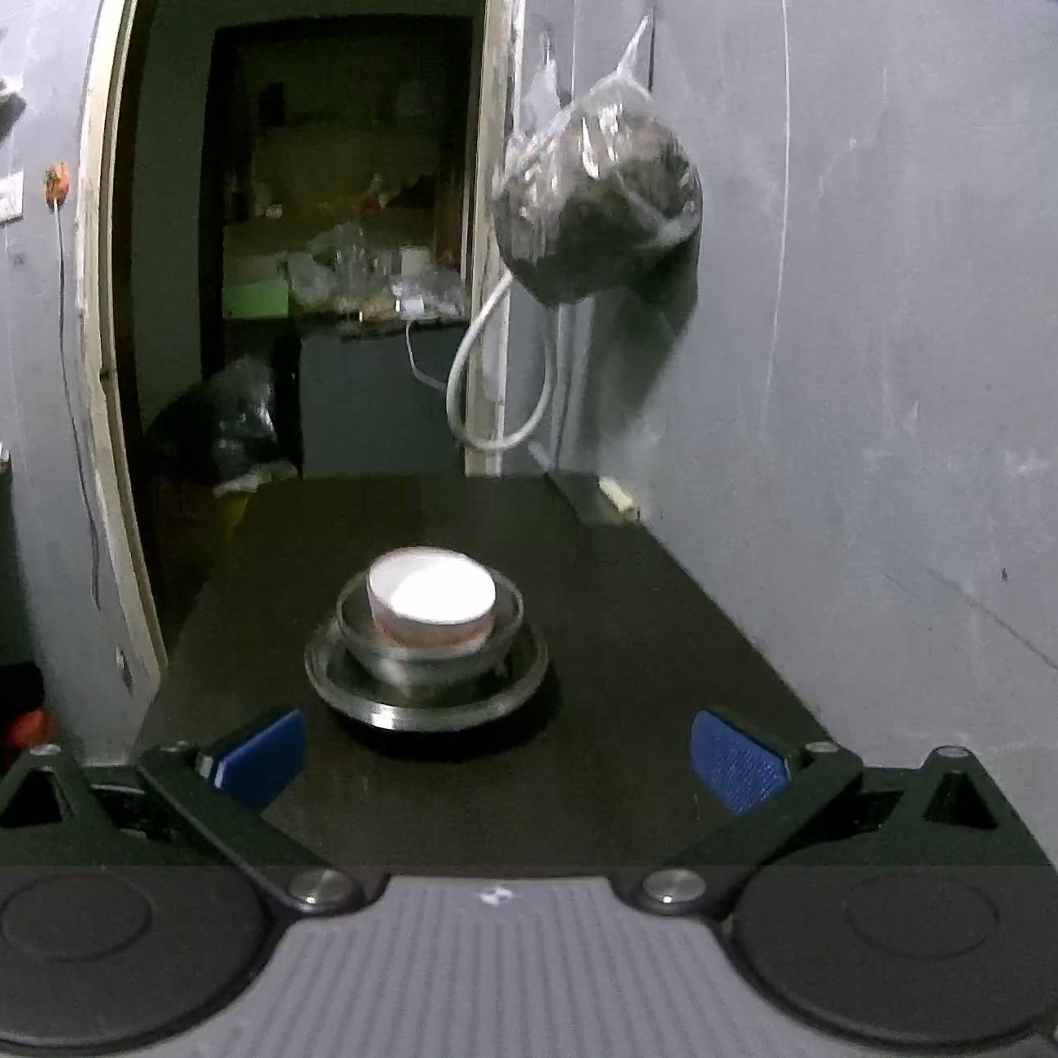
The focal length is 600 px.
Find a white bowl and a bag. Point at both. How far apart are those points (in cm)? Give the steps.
White bowl: at (430, 596), depth: about 39.1 cm
Bag: at (596, 189), depth: about 49.7 cm
Offset across the image: about 41.1 cm
Depth offset = 49.7 - 39.1 = 10.6 cm
Total distance = sqrt(offset across the image^2 + depth offset^2) = sqrt(41.1^2 + 10.6^2) = 42.4 cm
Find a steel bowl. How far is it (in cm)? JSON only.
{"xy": [416, 670], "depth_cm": 36.4}
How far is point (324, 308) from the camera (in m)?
1.97
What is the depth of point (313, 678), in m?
0.37
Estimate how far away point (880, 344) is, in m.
0.32
